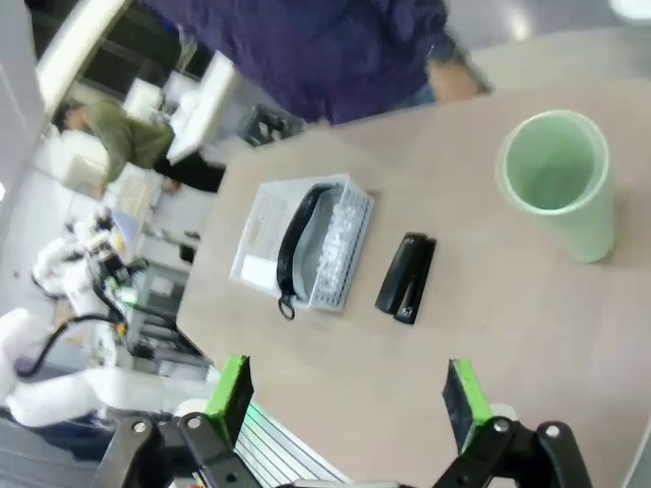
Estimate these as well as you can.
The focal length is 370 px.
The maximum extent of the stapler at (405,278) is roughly 0.112 m.
